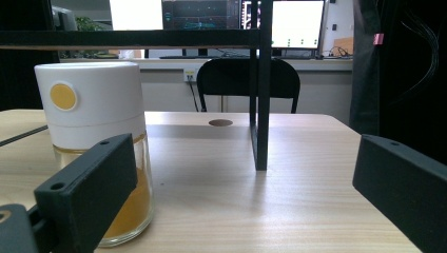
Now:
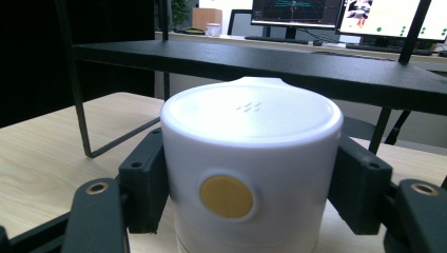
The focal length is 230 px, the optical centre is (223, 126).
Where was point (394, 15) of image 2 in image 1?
[280, 30]
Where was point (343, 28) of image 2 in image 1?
hidden
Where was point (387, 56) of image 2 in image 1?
hidden
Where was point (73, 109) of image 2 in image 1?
out of view
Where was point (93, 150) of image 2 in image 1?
out of view
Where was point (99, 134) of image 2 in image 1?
out of view
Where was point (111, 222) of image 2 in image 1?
on the gripper
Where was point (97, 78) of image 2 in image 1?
out of view
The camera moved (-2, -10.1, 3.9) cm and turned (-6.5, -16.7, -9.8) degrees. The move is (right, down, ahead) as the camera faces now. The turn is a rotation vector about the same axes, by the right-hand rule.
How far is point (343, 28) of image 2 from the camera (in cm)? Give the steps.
In image 1: hidden, so can't triangulate
Depth by eye ≈ 157.1 cm
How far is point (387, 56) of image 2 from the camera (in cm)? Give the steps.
In image 1: hidden, so can't triangulate
Depth by eye ≈ 128.8 cm
